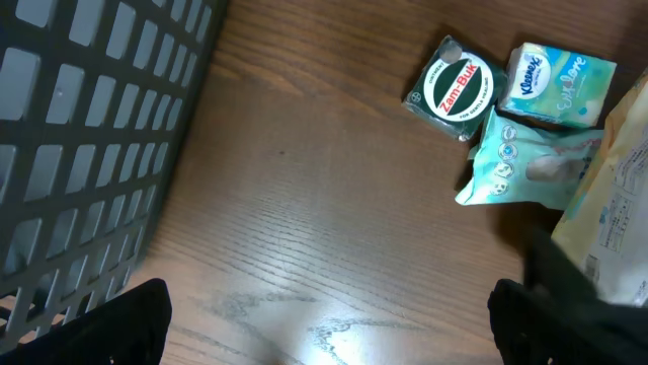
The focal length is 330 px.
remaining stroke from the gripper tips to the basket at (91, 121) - 8.8 cm
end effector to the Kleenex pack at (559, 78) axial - 19.7 cm
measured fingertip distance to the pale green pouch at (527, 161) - 23.7 cm
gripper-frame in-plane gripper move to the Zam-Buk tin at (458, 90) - right: 10.8 cm, then up: 2.2 cm
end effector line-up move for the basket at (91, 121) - left: 11.6 cm, then up: 2.9 cm
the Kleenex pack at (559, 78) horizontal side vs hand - right
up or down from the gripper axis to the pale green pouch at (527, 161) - down
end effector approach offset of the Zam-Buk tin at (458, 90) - 20.4 cm
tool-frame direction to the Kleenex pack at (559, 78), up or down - up
